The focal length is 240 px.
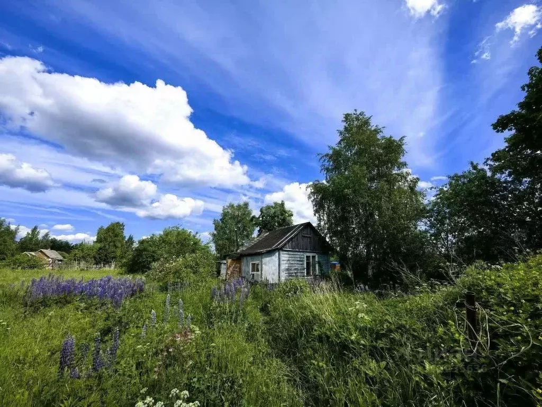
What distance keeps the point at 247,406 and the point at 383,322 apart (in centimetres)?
273

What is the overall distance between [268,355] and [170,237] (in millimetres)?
27245

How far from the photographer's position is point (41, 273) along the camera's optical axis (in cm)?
2033

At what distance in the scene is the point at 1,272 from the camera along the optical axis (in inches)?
752

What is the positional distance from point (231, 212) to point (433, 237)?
30.1 meters

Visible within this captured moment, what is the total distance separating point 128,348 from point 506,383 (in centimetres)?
476

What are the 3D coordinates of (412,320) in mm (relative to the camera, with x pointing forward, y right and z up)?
(3932, 2319, -1920)

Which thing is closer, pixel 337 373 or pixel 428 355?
pixel 428 355

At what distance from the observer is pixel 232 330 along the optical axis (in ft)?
17.5

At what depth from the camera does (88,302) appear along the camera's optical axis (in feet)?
21.1

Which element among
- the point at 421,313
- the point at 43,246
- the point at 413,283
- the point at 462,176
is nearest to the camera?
the point at 421,313

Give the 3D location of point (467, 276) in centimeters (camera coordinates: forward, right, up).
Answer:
(470, 384, -143)

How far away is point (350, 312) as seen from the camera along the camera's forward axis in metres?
5.04

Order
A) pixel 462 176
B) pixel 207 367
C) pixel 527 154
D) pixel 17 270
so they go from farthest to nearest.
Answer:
pixel 17 270 → pixel 462 176 → pixel 527 154 → pixel 207 367

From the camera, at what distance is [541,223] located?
468 inches

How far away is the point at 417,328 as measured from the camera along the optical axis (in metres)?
3.78

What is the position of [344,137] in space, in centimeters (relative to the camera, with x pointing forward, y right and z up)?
(2038, 627, 559)

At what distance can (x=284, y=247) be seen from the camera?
18891 mm

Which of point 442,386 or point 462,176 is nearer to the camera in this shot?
point 442,386

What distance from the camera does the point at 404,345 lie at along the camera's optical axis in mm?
3559

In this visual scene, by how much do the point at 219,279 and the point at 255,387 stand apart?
10.6 meters

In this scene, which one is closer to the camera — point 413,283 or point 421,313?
point 421,313

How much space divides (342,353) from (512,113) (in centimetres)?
1748
